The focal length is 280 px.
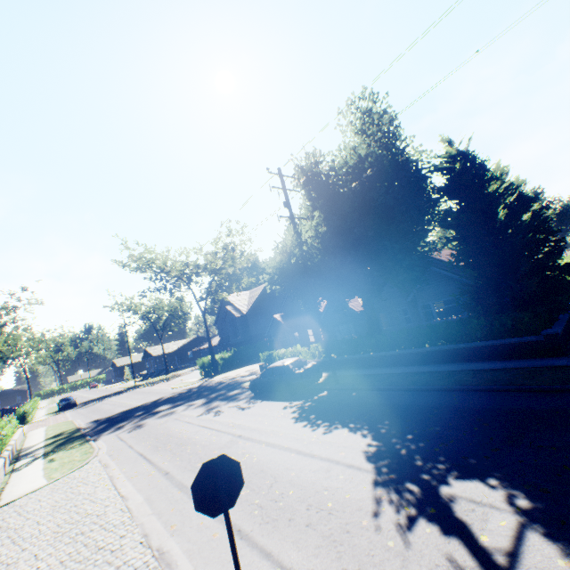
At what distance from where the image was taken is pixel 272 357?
987 inches

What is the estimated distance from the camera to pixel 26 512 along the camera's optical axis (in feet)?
28.6

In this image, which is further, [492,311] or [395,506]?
[492,311]

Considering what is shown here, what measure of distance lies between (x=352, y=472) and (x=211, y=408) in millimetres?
12205

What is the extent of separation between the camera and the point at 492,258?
13156mm

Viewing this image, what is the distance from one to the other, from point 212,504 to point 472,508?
4329 mm

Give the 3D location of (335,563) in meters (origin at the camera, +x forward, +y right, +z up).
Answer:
(4.19, 0.74, -4.09)

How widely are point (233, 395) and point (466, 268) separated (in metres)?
15.6

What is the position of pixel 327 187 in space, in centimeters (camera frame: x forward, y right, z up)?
(1628, 242, 557)

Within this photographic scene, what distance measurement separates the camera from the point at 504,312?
12227 mm

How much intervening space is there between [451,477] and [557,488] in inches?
59.4

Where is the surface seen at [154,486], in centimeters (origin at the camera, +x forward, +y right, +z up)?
(827, -378, -585)

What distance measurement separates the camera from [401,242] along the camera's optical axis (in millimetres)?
14984

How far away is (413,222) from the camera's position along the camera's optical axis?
17.5 metres

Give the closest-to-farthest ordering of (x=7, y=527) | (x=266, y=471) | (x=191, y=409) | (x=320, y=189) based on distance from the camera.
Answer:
(x=266, y=471) → (x=7, y=527) → (x=320, y=189) → (x=191, y=409)

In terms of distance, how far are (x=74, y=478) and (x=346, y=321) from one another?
895 inches

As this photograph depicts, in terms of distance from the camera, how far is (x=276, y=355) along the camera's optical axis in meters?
23.5

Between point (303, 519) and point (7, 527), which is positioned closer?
point (303, 519)

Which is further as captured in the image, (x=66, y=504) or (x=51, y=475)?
(x=51, y=475)

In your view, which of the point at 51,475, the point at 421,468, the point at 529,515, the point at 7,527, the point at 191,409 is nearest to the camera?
the point at 529,515

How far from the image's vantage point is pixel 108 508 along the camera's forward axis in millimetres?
7562

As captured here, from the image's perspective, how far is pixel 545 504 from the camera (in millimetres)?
4281

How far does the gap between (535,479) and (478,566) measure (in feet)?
7.07
